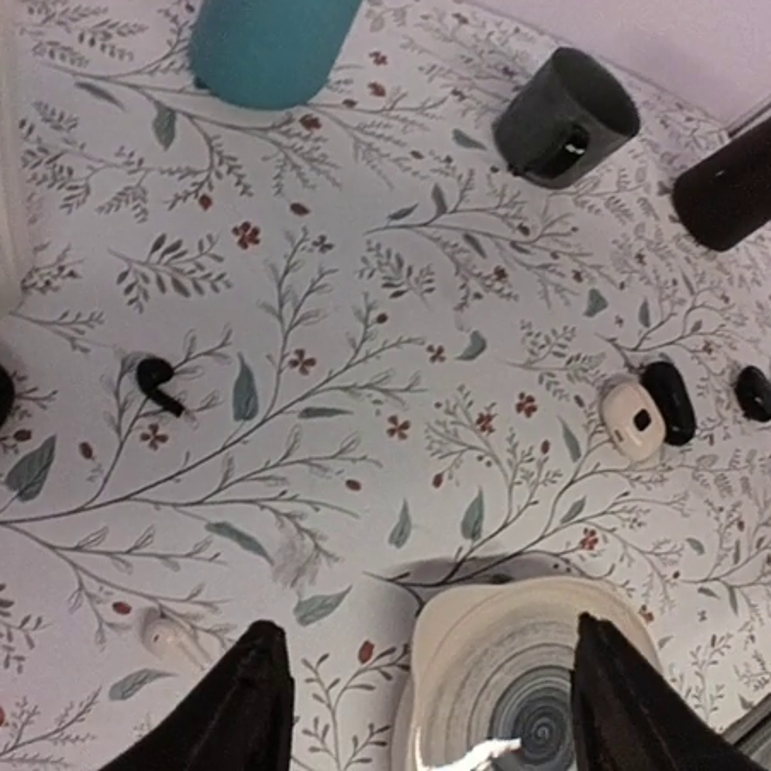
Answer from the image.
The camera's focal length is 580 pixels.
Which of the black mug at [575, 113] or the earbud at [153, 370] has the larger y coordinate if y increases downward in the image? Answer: The earbud
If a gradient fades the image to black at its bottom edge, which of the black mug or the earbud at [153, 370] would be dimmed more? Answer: The earbud
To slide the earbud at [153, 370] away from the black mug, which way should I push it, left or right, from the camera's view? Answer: Left
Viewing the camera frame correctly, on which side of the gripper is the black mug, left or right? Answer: Right
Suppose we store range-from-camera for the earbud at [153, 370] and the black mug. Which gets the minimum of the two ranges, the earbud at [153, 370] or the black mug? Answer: The earbud
